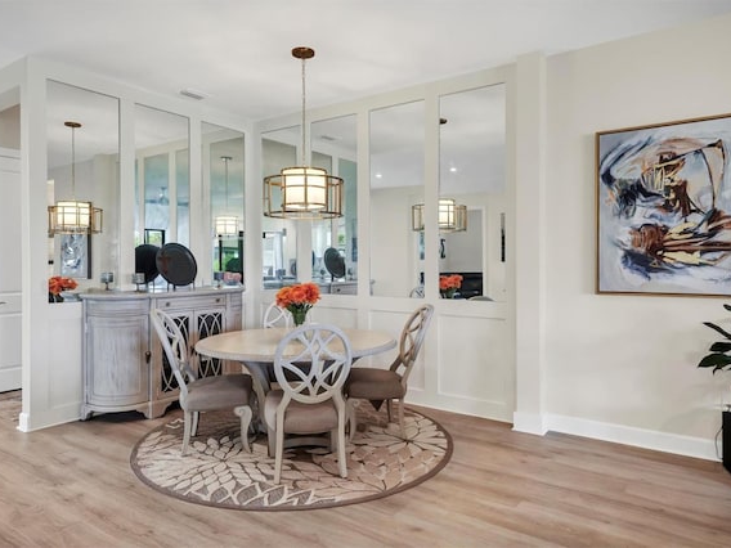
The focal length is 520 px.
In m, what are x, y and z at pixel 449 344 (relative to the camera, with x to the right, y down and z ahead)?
(0.70, 0.58, 4.32)

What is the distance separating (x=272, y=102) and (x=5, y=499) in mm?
3701

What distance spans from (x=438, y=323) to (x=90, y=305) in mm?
2772

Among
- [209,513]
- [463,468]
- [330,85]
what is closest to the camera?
[209,513]

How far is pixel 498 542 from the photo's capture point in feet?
7.52

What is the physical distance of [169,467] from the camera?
3.06m

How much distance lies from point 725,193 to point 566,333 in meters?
1.32

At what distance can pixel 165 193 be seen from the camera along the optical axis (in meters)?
4.65

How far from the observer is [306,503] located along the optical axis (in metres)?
2.61

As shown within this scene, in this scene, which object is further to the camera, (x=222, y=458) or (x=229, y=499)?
(x=222, y=458)

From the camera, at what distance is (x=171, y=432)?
371 centimetres

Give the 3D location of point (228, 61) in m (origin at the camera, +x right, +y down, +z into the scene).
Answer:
(-1.02, -1.59, 3.84)

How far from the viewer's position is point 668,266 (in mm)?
3404

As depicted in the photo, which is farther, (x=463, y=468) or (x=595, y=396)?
(x=595, y=396)

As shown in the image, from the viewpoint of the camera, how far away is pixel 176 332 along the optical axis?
3397 millimetres

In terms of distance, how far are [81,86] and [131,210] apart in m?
1.02

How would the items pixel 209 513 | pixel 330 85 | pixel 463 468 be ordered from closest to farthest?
1. pixel 209 513
2. pixel 463 468
3. pixel 330 85

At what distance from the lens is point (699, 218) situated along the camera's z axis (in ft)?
10.8

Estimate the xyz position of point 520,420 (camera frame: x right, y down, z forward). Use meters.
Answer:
(1.14, 1.07, 3.84)

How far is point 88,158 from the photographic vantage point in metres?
4.15

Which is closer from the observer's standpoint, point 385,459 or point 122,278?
point 385,459

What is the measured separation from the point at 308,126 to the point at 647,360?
3.58 m

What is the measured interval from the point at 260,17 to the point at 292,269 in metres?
2.66
